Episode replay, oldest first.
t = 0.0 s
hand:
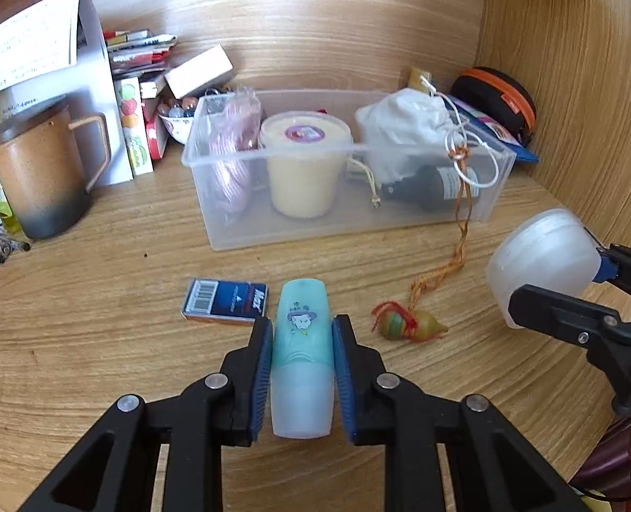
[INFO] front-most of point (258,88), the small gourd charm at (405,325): The small gourd charm at (405,325).
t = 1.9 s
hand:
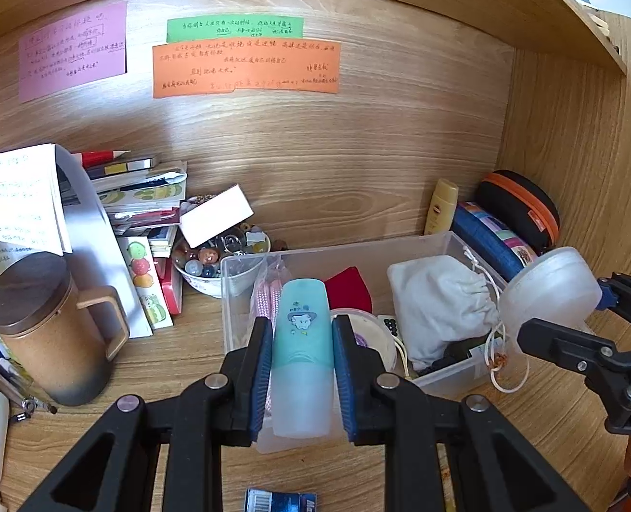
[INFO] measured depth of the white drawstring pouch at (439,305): 228 mm.
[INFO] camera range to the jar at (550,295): 112 mm.
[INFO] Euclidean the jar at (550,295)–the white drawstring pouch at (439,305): 119 mm.
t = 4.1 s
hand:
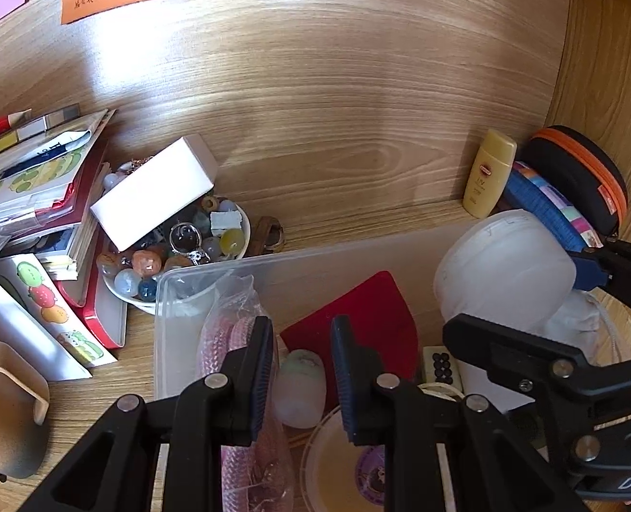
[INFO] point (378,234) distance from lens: 284 mm.
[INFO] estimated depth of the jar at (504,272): 98 mm.
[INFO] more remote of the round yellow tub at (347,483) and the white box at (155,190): The white box.
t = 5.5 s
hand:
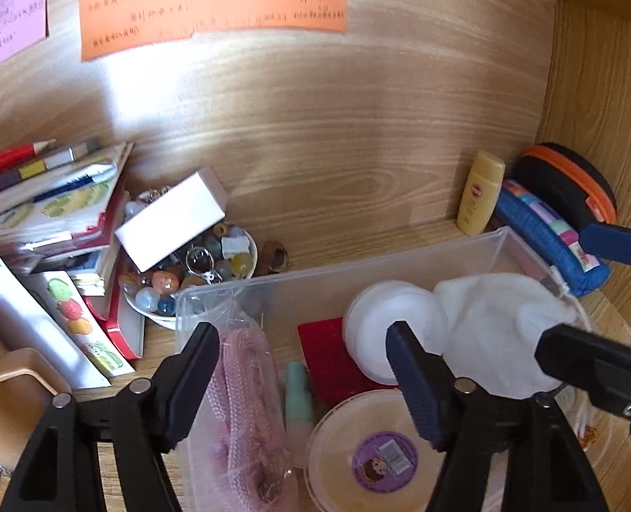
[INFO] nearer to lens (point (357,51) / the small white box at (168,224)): The small white box at (168,224).
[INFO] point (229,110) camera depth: 204 mm.
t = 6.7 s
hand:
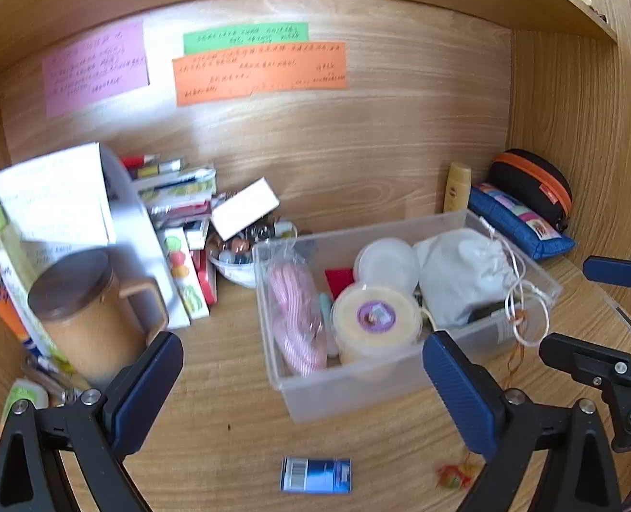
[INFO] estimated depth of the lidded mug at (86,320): 170 mm.
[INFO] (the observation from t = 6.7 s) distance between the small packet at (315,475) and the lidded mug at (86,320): 201 mm.
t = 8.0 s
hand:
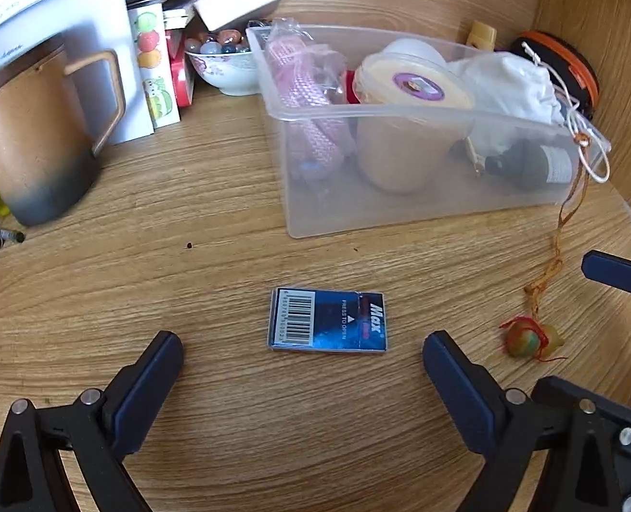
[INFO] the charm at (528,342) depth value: 106 mm.
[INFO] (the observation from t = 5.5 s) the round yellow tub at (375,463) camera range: 99 mm.
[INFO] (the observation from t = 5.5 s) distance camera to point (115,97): 161 mm.
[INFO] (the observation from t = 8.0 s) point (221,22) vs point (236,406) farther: Point (221,22).
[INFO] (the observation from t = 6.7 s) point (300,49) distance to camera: 286 mm.
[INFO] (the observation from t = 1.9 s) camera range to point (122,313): 198 mm.
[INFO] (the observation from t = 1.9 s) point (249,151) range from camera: 319 mm.
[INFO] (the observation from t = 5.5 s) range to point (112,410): 59 mm.
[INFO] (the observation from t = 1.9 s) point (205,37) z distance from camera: 227 mm.
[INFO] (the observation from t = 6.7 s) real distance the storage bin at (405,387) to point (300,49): 366 mm.
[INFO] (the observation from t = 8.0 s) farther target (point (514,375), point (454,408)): Point (514,375).
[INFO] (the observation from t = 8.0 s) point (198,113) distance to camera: 224 mm.
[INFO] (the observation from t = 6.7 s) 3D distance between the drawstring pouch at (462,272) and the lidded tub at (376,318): 93 mm.
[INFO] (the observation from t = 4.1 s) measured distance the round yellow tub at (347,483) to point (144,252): 155 mm.
